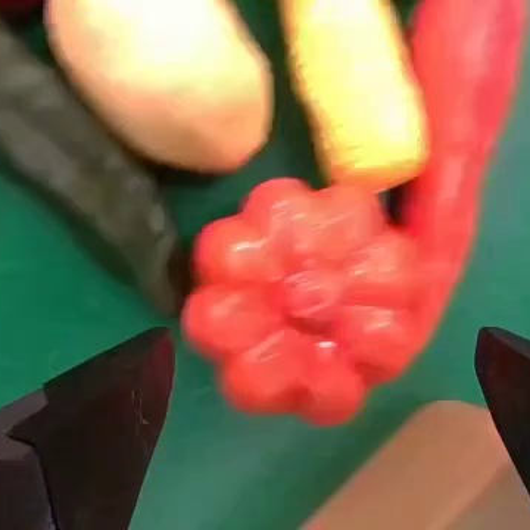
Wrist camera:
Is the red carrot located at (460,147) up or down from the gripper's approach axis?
up
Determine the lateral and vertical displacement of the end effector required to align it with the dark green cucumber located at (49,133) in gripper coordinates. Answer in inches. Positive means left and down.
3.4, -1.7
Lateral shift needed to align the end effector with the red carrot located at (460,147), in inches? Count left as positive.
-2.1
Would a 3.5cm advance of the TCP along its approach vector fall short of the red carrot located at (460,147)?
yes
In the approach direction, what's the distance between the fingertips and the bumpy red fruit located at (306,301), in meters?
0.030
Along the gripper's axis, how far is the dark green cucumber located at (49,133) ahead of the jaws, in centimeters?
6.3
